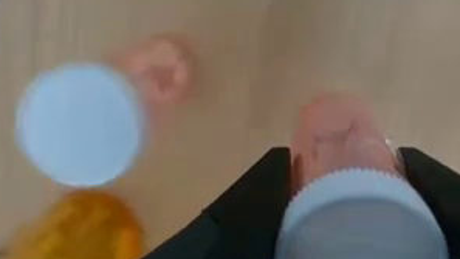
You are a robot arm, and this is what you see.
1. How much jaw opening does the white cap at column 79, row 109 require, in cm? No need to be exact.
approx. 3 cm
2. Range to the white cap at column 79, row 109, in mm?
approx. 104 mm
